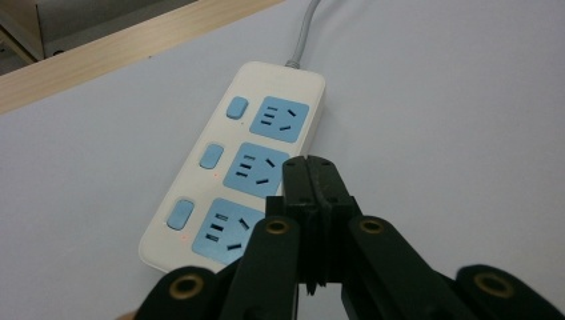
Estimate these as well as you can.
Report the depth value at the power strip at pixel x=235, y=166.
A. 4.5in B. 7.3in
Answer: B
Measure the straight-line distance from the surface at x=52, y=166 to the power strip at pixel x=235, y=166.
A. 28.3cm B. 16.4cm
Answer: B
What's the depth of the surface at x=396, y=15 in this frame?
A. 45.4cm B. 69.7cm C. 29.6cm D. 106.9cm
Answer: C
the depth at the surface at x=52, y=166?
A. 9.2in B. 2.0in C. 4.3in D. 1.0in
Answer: A
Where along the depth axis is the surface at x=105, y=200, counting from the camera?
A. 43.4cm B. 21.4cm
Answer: B
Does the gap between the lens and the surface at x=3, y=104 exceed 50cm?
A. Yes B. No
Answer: B
